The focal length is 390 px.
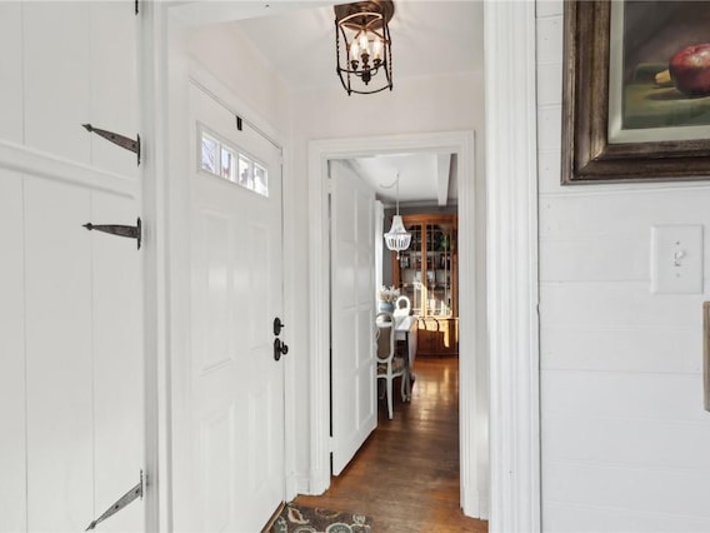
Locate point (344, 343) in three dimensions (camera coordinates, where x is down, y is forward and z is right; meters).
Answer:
(0.50, 2.56, -0.07)

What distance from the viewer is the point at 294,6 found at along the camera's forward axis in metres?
1.02

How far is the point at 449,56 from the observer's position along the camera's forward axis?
76.5 inches

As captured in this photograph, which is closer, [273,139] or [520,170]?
[520,170]

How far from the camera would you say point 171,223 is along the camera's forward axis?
3.62 feet

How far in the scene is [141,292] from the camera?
1059 mm

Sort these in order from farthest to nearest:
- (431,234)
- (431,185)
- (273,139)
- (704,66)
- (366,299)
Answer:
(431,234) > (431,185) > (366,299) > (273,139) > (704,66)

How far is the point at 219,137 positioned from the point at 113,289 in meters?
0.90

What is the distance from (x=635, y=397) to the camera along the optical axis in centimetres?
70

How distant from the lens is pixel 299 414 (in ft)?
7.70

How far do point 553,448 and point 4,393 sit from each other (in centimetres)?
101

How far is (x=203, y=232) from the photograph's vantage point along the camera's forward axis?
1527mm

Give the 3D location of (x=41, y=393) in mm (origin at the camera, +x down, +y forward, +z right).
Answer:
(248, 792, -612)

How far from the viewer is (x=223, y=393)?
1641 mm

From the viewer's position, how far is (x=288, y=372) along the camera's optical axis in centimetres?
225

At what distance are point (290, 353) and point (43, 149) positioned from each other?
166 centimetres

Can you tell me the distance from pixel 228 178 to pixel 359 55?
743 millimetres

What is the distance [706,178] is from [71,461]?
53.2 inches

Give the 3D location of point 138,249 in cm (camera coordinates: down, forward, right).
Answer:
(-4, 105, -57)

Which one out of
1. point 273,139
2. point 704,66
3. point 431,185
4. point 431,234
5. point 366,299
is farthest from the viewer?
point 431,234

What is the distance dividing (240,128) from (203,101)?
0.94 ft

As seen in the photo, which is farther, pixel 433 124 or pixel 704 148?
pixel 433 124
